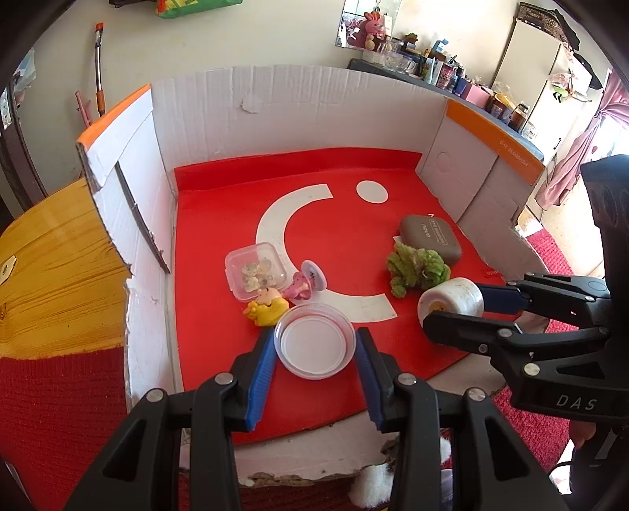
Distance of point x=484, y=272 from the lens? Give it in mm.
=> 179 mm
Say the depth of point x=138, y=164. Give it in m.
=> 0.101 m
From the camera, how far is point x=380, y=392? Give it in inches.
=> 2.9 in
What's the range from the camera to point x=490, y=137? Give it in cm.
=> 14.9 cm
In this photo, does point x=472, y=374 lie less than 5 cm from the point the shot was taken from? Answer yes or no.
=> No
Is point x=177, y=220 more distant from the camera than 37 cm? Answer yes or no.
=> No
